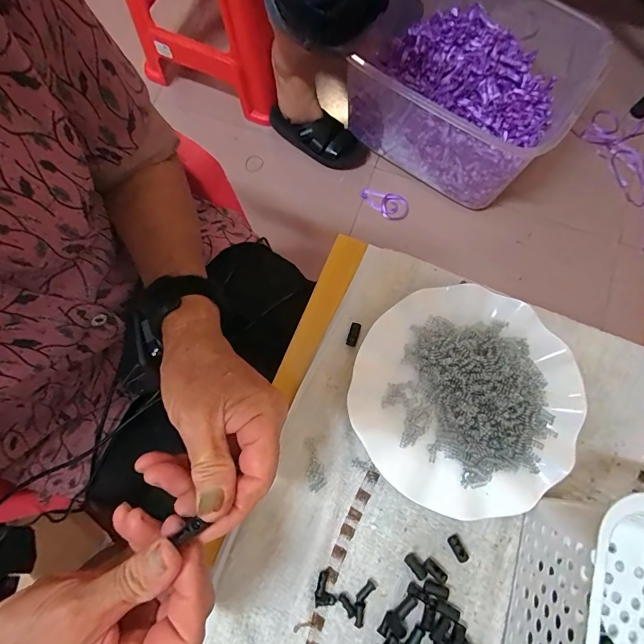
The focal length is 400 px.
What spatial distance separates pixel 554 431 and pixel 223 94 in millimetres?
1008

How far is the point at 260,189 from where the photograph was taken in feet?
3.20

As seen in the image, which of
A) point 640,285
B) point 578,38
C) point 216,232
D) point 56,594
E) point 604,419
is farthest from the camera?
point 578,38

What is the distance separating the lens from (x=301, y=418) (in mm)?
340

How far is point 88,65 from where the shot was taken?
0.25 metres

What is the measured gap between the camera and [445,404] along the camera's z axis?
33.5 cm

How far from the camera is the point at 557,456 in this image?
318 mm

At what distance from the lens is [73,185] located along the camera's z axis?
268 mm

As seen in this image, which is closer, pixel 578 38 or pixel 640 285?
pixel 640 285

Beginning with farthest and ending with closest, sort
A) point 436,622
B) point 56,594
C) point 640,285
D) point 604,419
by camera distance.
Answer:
point 640,285 → point 604,419 → point 436,622 → point 56,594

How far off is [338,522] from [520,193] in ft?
2.82

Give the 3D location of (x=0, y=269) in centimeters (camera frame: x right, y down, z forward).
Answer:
(-22.0, -3.6, 27.0)

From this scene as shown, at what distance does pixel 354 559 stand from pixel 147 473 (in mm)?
184

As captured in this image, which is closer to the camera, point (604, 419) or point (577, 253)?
point (604, 419)

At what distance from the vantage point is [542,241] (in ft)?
2.94

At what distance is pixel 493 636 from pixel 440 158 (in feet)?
2.67

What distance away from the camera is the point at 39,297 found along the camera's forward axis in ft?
0.98

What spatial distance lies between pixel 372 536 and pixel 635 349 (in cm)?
28.7

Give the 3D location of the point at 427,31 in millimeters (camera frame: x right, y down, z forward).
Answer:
(224, -616, 837)

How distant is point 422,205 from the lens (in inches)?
36.86

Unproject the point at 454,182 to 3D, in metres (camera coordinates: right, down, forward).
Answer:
(0.289, -0.304, 0.864)

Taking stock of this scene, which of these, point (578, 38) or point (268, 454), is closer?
point (268, 454)

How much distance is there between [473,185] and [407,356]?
643 mm
